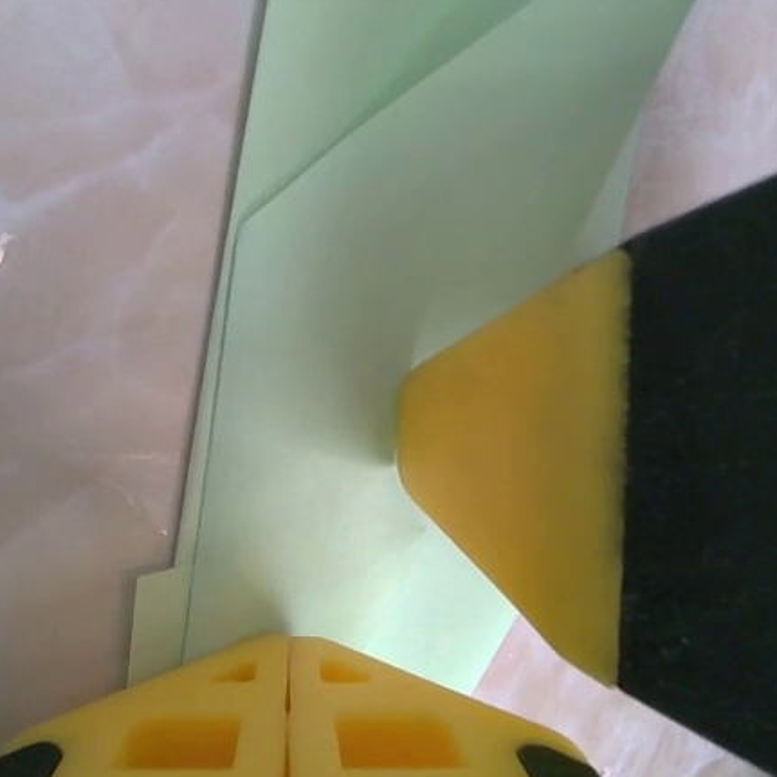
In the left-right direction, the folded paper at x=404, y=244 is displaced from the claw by 16 mm to the right.
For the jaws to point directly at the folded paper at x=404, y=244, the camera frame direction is up.
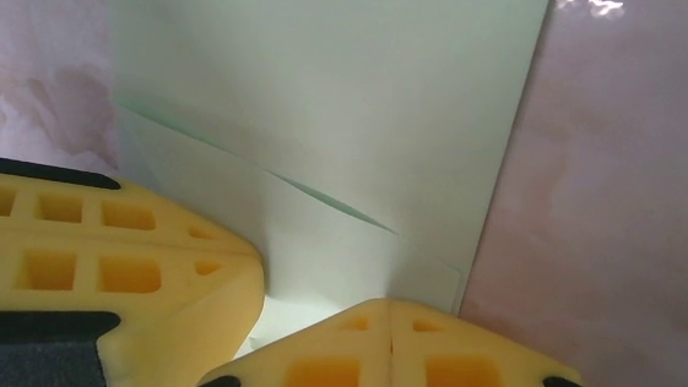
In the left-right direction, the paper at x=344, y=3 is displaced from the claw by 8 mm to the left.
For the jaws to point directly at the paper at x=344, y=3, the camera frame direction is up.
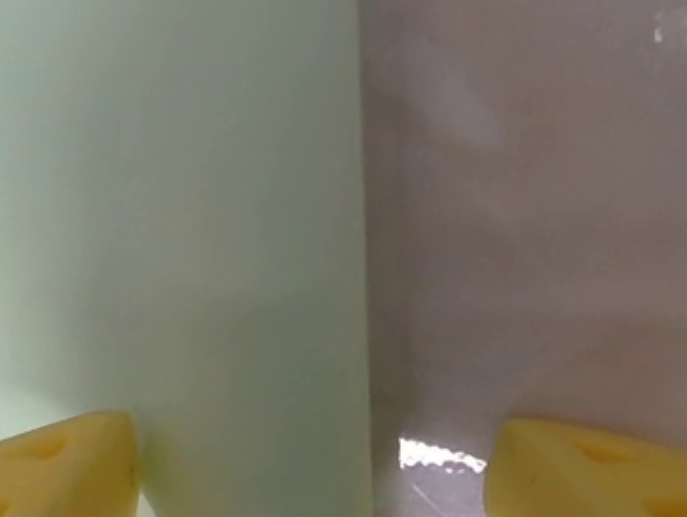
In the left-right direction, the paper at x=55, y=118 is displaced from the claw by 32 mm to the left.
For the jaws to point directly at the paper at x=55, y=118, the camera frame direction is up.
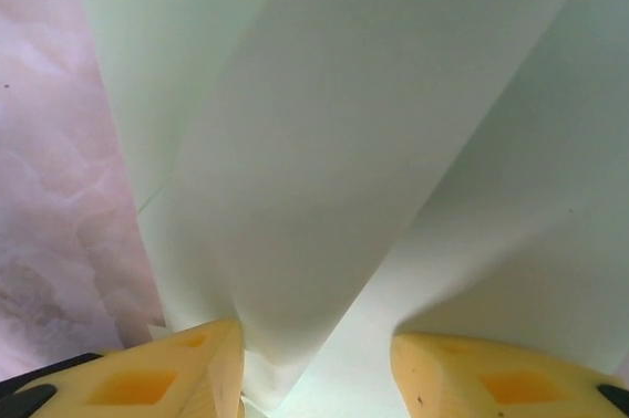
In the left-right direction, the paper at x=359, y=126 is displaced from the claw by 4 mm to the right.
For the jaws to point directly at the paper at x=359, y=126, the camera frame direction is up.
